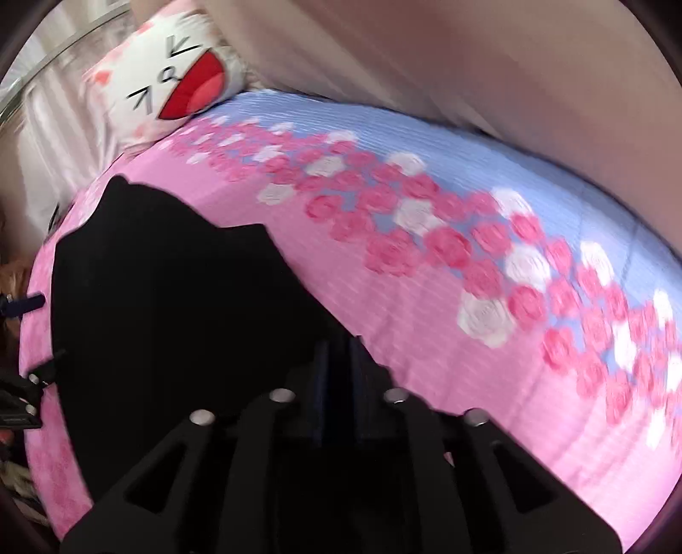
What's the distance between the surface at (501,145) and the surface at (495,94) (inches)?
3.2 in
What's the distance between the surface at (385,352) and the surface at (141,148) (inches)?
26.2 in
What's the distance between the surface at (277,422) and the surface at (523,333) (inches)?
5.9 in
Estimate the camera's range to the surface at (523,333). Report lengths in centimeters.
13.4 cm
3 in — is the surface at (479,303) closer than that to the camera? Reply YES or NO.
NO
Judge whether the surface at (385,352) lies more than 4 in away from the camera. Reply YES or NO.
YES
